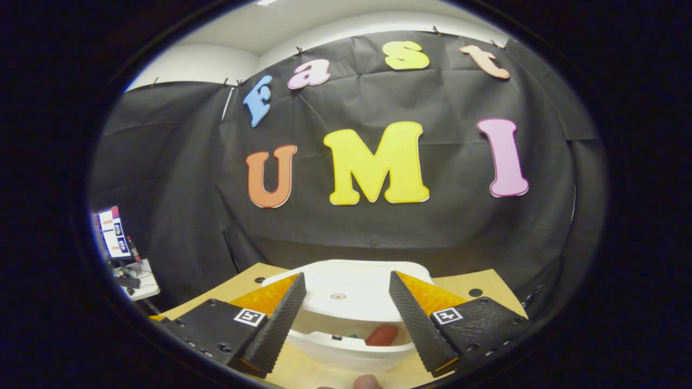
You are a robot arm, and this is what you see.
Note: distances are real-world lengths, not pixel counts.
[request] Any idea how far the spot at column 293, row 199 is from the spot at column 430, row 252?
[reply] ~56.7cm.
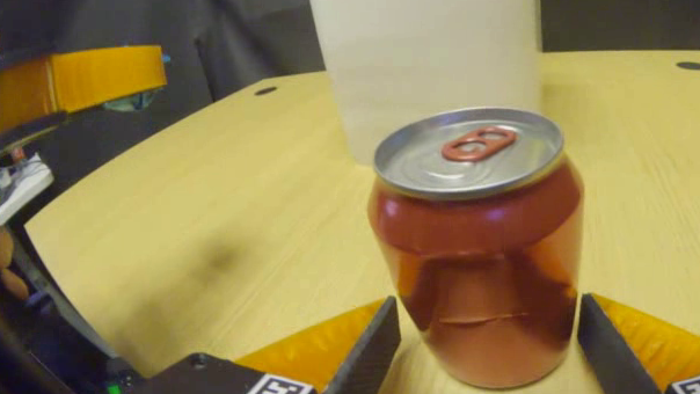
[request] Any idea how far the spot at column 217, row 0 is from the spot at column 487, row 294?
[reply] ~119.2cm.
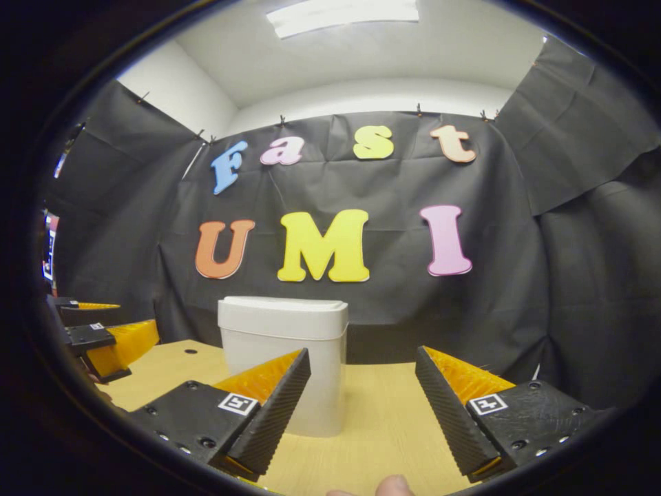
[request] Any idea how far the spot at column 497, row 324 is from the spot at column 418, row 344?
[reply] ~31.0cm.
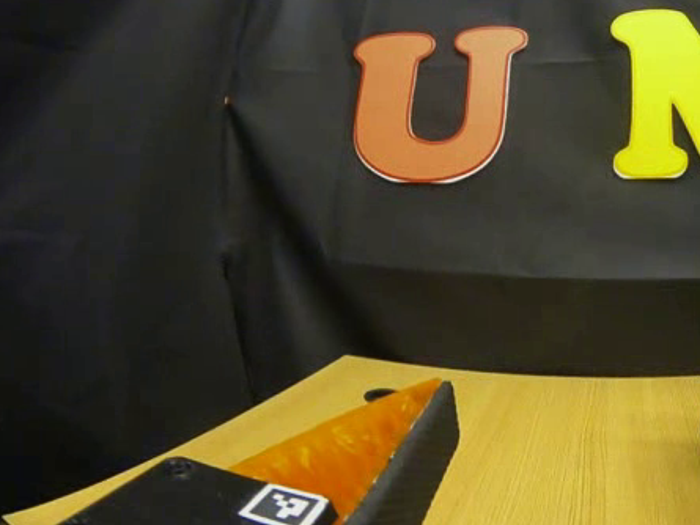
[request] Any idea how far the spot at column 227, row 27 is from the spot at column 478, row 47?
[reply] ~48.5cm.
